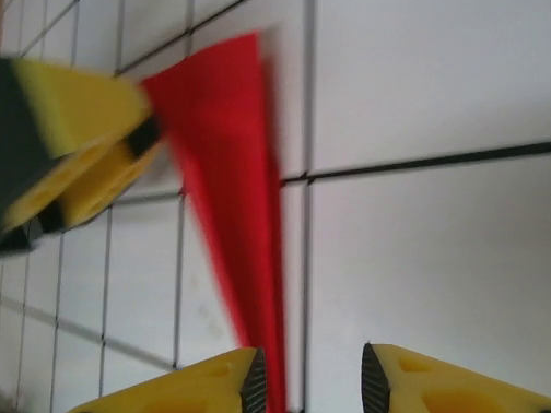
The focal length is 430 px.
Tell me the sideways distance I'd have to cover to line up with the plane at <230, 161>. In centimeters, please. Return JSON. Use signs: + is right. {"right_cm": -3.8}
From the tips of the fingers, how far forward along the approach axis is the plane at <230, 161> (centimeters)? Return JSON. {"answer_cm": 12.8}
